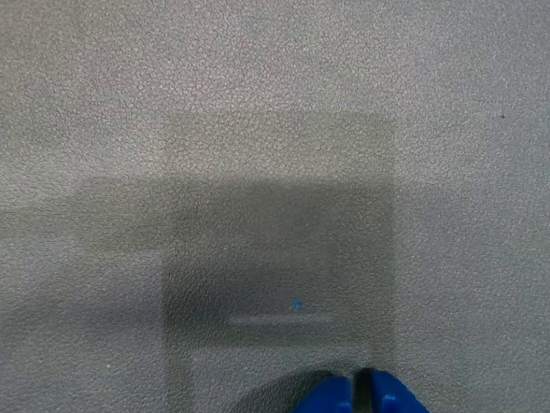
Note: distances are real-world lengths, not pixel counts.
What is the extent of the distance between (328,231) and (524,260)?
0.097ft

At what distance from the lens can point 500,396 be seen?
0.155 feet

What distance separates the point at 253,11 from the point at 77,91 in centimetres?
2.6

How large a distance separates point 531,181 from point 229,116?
45 millimetres

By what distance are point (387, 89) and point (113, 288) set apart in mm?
47

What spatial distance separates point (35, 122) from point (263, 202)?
3.2 cm

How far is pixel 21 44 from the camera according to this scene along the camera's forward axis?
1.70 inches

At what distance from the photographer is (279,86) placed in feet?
0.148

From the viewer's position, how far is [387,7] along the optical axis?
0.152 feet

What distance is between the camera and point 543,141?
48 millimetres

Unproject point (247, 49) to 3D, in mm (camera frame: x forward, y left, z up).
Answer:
(45, 4, 21)

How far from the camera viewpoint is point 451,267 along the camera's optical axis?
47 mm

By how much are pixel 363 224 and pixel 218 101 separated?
2.6 centimetres

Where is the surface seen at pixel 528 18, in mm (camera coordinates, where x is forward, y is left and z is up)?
(48, -37, 28)

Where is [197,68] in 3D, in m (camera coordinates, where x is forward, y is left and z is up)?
(0.045, 0.010, 0.019)

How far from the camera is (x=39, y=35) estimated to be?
43 millimetres

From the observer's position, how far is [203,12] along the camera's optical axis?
4.5cm

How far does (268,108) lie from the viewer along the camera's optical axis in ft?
0.148
